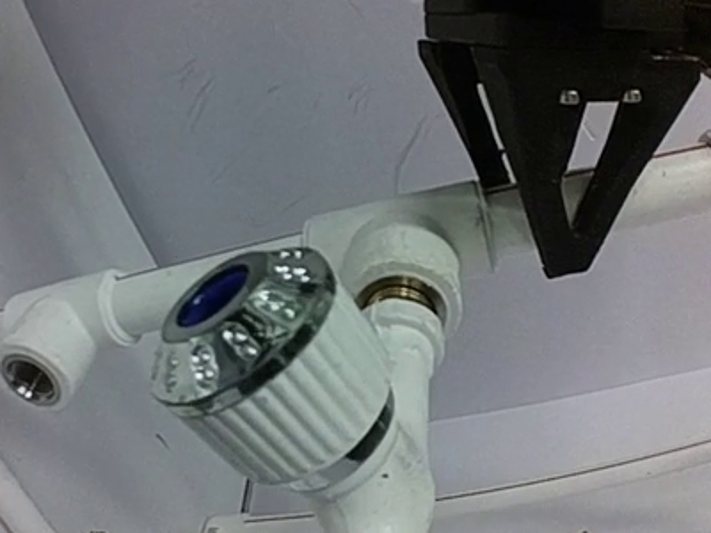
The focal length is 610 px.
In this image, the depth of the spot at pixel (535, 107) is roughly 15 centimetres.
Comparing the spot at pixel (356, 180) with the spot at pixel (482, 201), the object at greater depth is the spot at pixel (356, 180).
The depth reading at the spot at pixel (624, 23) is 13 centimetres.
